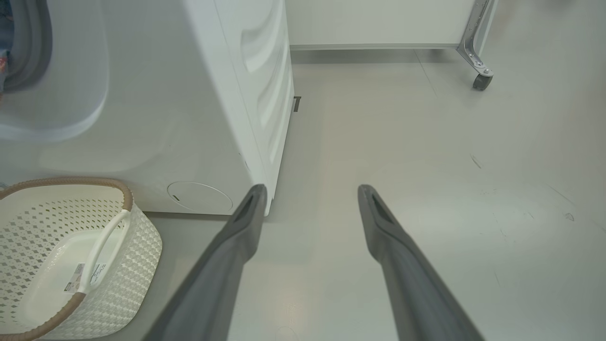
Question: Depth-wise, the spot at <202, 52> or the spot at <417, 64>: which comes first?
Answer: the spot at <202, 52>

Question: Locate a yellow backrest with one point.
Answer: I don't see a yellow backrest.

